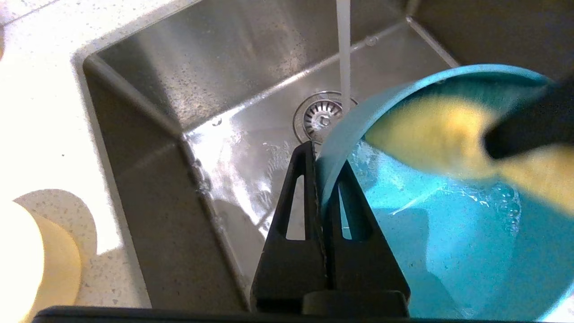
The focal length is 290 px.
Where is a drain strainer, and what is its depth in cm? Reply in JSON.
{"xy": [319, 112], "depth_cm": 50.0}
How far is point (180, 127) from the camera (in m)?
0.493
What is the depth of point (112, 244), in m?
0.235
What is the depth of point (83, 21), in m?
0.327
